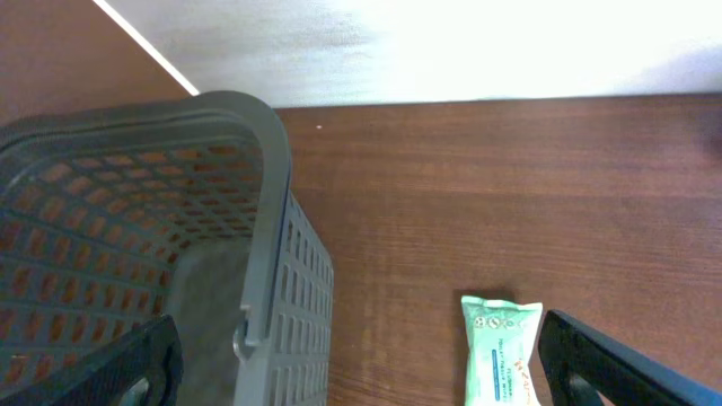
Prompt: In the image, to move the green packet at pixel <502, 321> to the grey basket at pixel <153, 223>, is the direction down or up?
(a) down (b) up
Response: (b)

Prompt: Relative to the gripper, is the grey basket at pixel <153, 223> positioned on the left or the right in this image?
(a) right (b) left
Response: (b)

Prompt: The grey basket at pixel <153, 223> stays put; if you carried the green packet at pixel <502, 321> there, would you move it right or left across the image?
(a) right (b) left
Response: (b)

